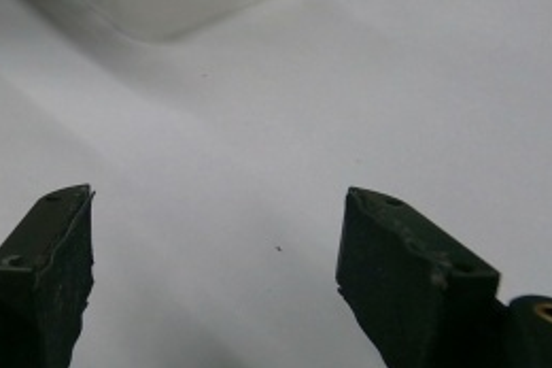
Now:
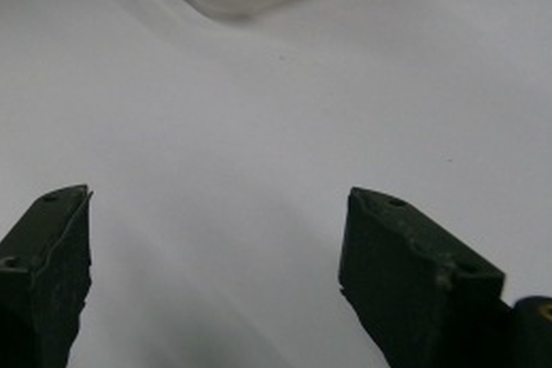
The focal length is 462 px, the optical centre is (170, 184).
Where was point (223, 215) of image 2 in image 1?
[151, 230]
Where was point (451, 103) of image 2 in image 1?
[364, 107]
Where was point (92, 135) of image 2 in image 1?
[23, 161]
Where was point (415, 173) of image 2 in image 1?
[331, 175]
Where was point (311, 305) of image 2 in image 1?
[234, 308]
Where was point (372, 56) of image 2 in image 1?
[292, 67]
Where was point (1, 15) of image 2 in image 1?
out of view
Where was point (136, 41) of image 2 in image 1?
[67, 67]
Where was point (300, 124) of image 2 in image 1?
[224, 136]
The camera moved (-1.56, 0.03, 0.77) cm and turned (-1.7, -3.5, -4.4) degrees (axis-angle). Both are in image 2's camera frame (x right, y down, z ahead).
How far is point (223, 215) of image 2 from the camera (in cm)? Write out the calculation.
Match in image 1: (151, 230)
Lens distortion: small
Without the rotation = (151, 230) rotated by (1.7, 3.5, 4.4) degrees = (176, 216)
Disparity in x = 176 - 223 = -47 px
Pixels from centre = 176 - 170 = 6 px
Depth = (focal length * move right - pixels from centre * move ahead) / disparity = (462 * (-1.56) - 6 * 0.77) / (-47) = (-720.72 - 4.62) / (-47) = -725.34 / (-47) = 15.4 cm
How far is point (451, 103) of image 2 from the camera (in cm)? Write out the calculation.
Match in image 1: (364, 107)
Lens distortion: small
Without the rotation = (364, 107) rotated by (1.7, 3.5, 4.4) degrees = (405, 107)
Disparity in x = 405 - 451 = -46 px
Pixels from centre = 405 - 170 = 235 px
Depth = (focal length * move right - pixels from centre * move ahead) / disparity = (462 * (-1.56) - 235 * 0.77) / (-46) = (-720.72 - 180.95) / (-46) = -901.67 / (-46) = 19.6 cm
